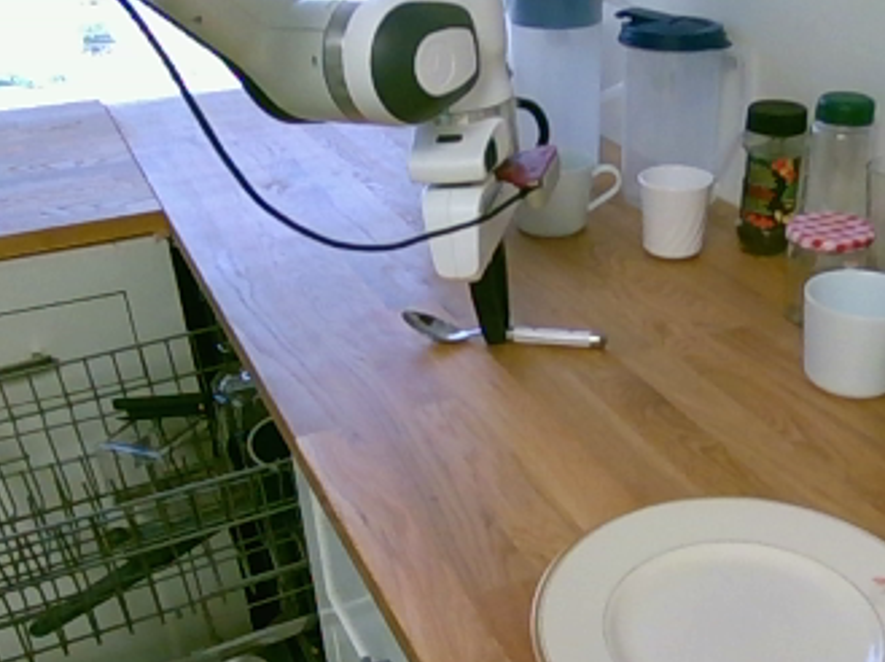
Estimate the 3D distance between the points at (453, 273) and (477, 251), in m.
0.028
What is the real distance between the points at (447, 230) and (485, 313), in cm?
12.6
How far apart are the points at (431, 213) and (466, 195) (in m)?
0.032
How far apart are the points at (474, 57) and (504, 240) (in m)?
0.202
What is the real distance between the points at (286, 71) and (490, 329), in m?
0.285
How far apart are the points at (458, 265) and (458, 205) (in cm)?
4.8
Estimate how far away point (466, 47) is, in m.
0.773
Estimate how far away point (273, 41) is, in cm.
77.1
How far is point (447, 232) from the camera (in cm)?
83.0
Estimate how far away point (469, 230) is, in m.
0.827
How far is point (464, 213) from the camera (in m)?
0.823
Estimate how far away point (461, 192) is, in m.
0.824
